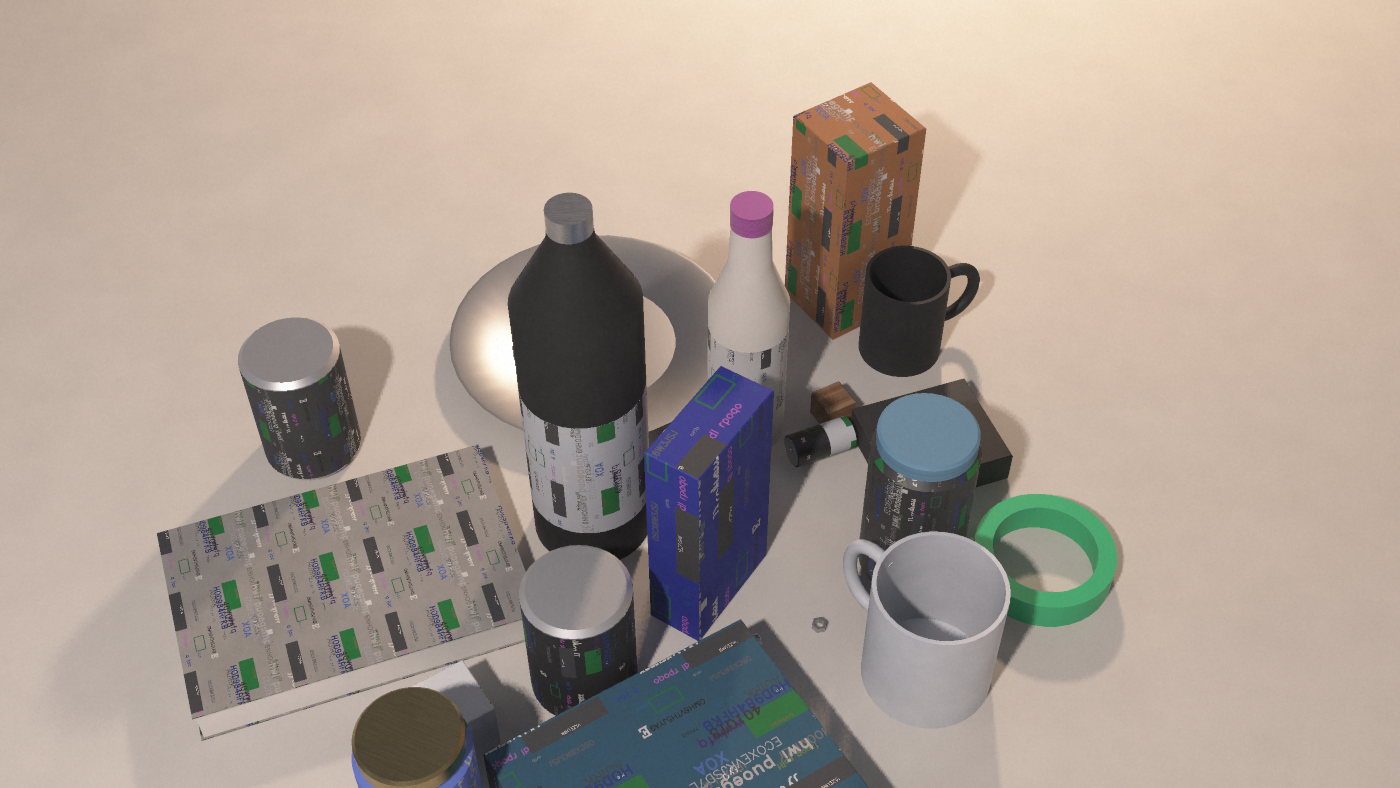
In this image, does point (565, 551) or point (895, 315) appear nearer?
point (565, 551)

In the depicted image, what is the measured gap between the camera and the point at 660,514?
1091 mm

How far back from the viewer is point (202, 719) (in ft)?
3.636

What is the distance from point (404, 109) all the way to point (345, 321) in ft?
0.927

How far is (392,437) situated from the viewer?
1.303 metres

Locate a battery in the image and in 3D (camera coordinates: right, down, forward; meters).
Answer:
(820,441), at (0.092, 0.036, 1.268)

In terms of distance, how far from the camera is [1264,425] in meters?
1.309

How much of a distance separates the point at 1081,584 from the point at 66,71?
1084mm

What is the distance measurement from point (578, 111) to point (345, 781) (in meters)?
0.717

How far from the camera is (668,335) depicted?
53.96 inches

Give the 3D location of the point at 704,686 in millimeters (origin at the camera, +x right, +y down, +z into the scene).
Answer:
(3, 192, 1085)

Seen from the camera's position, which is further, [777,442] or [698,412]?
[777,442]

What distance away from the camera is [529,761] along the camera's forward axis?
104.8cm

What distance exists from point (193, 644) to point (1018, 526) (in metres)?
0.599

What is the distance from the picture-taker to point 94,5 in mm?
1689

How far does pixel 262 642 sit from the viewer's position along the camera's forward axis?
1141 millimetres

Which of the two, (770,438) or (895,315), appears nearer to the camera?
(770,438)

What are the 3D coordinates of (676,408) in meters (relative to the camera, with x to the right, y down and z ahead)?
(-0.018, 0.011, 1.302)
